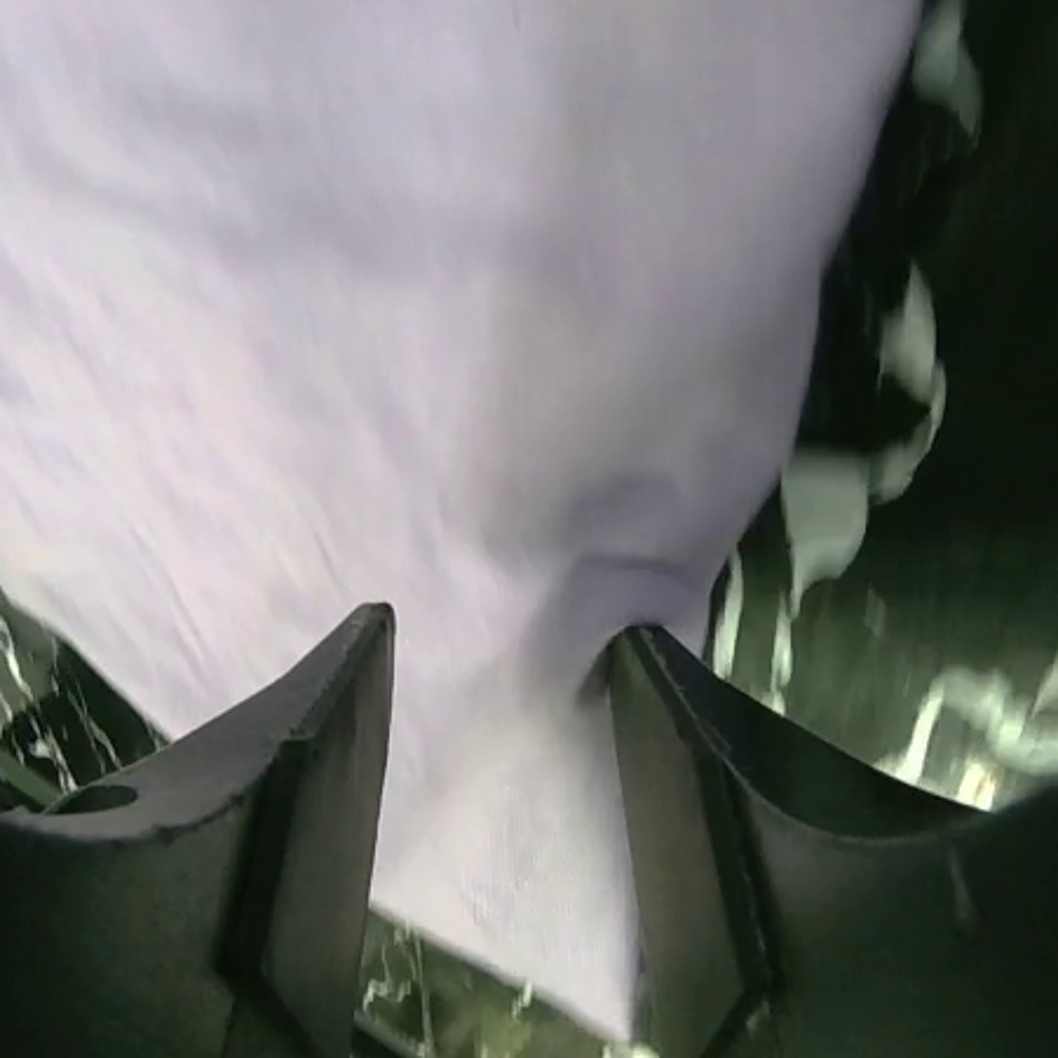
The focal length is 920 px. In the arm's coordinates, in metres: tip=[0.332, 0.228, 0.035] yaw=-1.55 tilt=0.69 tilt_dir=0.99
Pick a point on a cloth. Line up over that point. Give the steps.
Cloth: at (336, 270)
Going straight down, the gripper lands at: (563, 567)
Error right in the image ≈ -0.047 m
Error up in the image ≈ 0.047 m
Image right, in the arm's axes = (cos(yaw), sin(yaw)) = (cos(-1.55), sin(-1.55)) = (0.021, -1.000)
Image up, in the arm's axes = (-sin(yaw), cos(yaw)) = (1.000, 0.021)
Move = error right × image right + error up × image up = -0.047 × (0.021, -1.000) + 0.047 × (1.000, 0.021) = (0.046, 0.048) m
Goal = tip + move = (0.332, 0.228) + (0.046, 0.048) = (0.378, 0.276) m
Distance to move = √(0.046² + 0.048²) = 0.066 m
Lined up before the move (within 0.02 m)? 0.066 ≥ 0.02, so no
